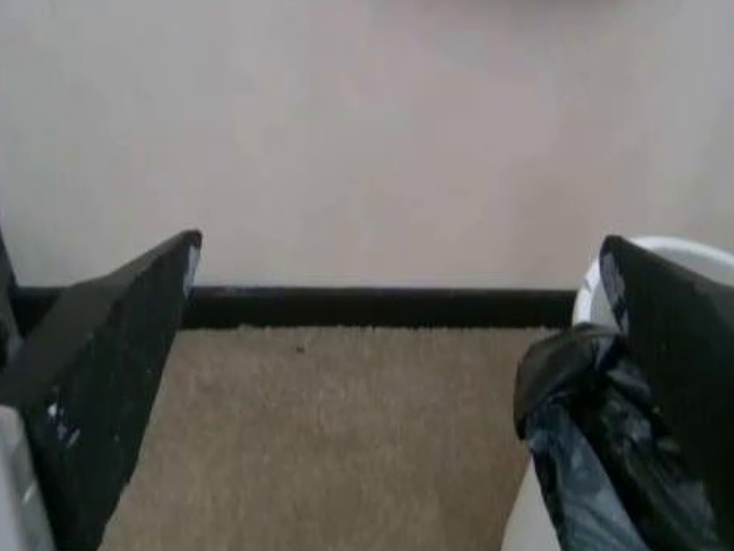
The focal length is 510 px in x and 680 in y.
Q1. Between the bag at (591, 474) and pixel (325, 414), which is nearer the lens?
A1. the bag at (591, 474)

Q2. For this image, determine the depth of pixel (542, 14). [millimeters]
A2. Looks like 522 millimeters.

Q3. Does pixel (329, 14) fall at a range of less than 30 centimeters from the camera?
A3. No

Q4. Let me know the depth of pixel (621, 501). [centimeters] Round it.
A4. I'd estimate 32 centimeters.

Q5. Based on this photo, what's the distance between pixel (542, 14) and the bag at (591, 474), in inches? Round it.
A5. They're about 14 inches apart.

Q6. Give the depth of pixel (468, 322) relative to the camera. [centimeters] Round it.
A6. Depth: 74 centimeters.

